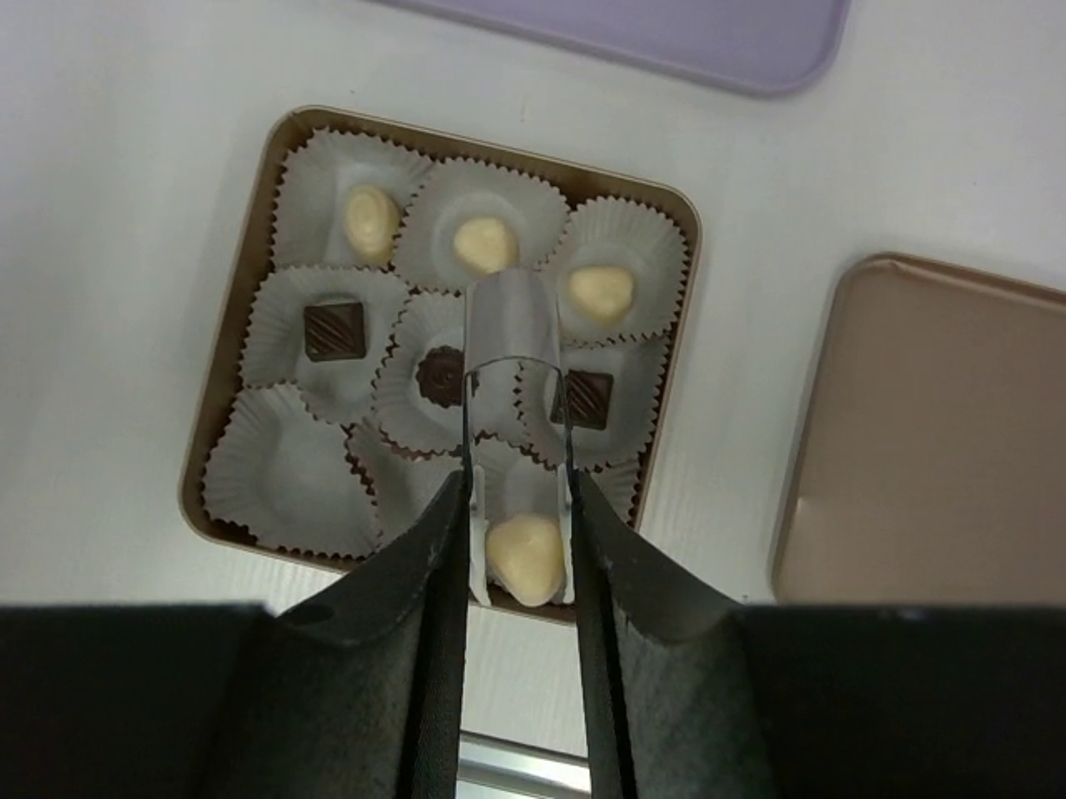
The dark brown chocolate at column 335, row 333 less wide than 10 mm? nope
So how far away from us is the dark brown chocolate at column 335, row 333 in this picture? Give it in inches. 11.8
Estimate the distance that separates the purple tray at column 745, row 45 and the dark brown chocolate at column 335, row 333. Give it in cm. 24.7
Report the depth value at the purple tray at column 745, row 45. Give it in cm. 32.3
